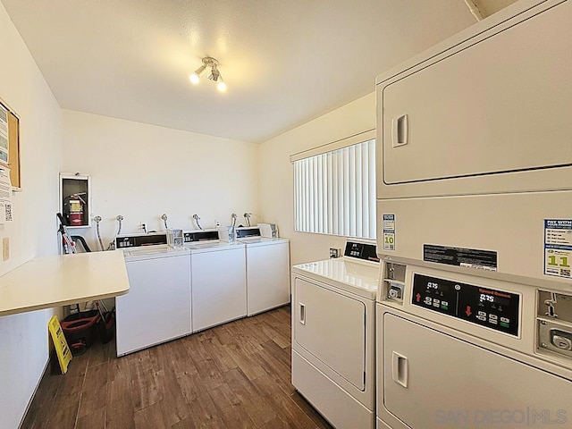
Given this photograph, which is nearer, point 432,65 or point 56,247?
point 432,65

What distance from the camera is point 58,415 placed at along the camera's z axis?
1.72m

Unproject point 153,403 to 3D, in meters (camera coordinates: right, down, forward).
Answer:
(-0.95, 1.35, 1.84)

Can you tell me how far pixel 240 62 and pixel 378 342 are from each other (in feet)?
6.64

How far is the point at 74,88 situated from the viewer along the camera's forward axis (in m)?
2.27

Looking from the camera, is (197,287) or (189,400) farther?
(197,287)

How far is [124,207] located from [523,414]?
11.7 feet

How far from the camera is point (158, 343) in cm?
261

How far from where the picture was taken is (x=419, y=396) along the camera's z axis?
1.14 m

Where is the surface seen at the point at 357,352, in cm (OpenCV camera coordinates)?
(40, 78, 144)

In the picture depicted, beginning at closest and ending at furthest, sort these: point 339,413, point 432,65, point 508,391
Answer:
point 508,391, point 432,65, point 339,413

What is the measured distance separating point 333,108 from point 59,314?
3578 millimetres

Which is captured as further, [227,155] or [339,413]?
[227,155]

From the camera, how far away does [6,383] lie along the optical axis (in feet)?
4.63

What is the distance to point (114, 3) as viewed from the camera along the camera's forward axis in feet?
4.34

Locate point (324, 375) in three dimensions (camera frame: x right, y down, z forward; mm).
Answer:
(252, 1047, 1666)

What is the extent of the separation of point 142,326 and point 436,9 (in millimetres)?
3298

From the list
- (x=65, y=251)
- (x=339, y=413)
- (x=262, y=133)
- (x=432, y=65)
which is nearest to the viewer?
(x=432, y=65)

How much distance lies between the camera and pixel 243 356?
2.43 metres

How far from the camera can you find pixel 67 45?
5.50 feet

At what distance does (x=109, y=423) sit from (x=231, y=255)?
1.73 meters

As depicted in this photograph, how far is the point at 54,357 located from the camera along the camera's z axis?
230 centimetres

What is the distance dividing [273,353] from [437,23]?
9.22 feet
